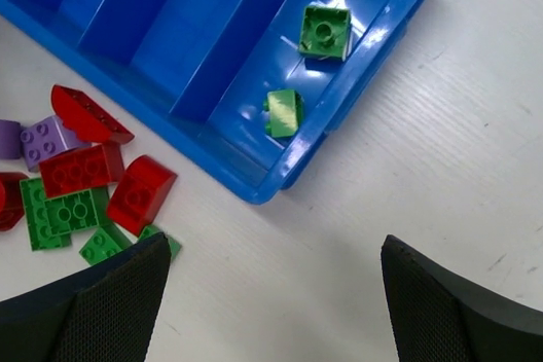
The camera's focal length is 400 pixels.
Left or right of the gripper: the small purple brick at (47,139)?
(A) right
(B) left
B

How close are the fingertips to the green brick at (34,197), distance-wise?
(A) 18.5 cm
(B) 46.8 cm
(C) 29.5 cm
C

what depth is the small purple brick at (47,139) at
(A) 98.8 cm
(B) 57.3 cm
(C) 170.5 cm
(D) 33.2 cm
D

